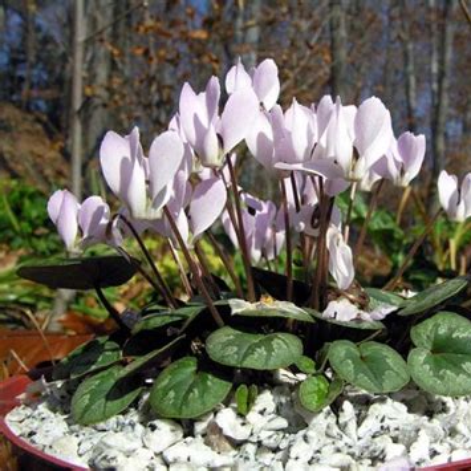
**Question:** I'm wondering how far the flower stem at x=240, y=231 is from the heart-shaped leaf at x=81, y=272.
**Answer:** 4.9 centimetres.

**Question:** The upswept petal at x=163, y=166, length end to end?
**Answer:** 2.0 centimetres.

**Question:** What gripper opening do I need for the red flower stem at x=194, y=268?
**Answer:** 0.2 centimetres.

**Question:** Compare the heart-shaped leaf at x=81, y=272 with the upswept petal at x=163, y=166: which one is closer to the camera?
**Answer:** The upswept petal.

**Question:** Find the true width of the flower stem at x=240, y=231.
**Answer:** 0.2 centimetres.

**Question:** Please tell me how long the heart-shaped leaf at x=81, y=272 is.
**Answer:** 3.5 centimetres.

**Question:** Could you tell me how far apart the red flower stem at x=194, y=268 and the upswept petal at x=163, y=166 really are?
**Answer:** 4.1 centimetres.

